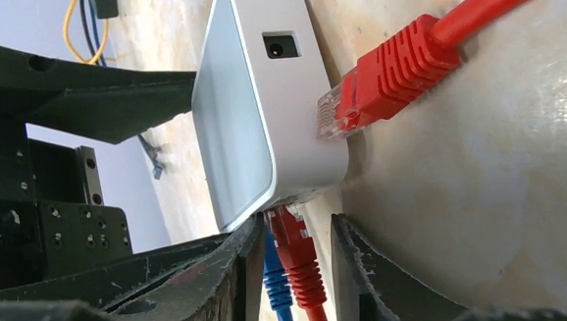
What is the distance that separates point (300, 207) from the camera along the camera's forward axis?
180 mm

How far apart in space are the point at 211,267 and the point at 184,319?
0.034 meters

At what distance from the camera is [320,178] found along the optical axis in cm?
11.7

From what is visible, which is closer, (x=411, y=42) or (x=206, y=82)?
(x=411, y=42)

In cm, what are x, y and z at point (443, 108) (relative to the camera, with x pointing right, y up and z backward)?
(3.5, 1.1, -9.1)

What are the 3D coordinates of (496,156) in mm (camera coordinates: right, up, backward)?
(42, 1, -81)

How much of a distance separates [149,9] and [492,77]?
1.101ft

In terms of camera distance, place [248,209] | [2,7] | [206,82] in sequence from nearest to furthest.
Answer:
[248,209]
[206,82]
[2,7]

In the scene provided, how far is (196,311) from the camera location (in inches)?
2.67

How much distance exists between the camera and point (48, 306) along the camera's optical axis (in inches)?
1.39

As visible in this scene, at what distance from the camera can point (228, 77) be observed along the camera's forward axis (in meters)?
0.138

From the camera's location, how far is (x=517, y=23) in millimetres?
70

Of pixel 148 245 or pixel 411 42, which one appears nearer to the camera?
pixel 411 42

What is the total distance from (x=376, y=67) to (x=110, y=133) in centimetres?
17.4

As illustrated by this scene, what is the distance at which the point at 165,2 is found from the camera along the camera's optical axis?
30.2 cm

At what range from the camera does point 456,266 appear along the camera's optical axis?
0.100 metres

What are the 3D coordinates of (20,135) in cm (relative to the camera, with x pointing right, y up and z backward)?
(-11.4, 1.1, -18.9)

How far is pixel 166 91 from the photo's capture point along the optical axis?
0.200 m

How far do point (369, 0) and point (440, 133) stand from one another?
0.038 m

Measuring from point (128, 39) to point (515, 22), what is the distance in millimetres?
530

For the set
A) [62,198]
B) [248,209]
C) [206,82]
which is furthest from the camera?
[62,198]

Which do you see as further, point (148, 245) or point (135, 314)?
point (148, 245)

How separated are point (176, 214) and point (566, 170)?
0.571m
